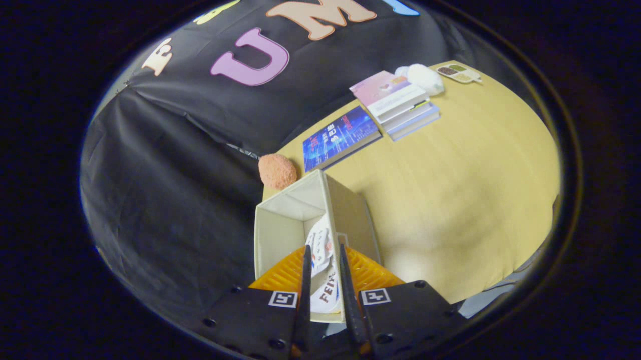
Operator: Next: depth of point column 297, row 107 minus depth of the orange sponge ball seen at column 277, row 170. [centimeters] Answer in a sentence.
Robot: The extra depth of point column 297, row 107 over the orange sponge ball seen at column 277, row 170 is 14.0 centimeters.
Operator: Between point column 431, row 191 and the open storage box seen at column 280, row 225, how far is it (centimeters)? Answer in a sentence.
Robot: Measured in 3D, the distance from the open storage box seen at column 280, row 225 to point column 431, row 191 is 35.8 centimeters.
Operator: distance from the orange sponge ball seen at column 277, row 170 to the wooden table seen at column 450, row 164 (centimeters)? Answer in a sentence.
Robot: The vector from the orange sponge ball seen at column 277, row 170 to the wooden table seen at column 450, row 164 has a length of 50.0 centimeters.
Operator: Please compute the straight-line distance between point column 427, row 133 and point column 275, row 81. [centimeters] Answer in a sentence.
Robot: From point column 427, row 133 to point column 275, row 81 it is 61.4 centimeters.
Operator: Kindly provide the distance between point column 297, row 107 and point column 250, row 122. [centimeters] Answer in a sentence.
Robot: As the crow flies, point column 297, row 107 to point column 250, row 122 is 24.8 centimeters.
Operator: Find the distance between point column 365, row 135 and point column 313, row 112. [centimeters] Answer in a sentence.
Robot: A straight line from point column 365, row 135 to point column 313, row 112 would be 41.5 centimeters long.
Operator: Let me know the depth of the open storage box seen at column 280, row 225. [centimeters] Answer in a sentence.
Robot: The open storage box seen at column 280, row 225 is at a depth of 38.5 centimeters.
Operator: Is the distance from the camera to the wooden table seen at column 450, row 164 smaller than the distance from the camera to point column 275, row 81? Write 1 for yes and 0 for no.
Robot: 1
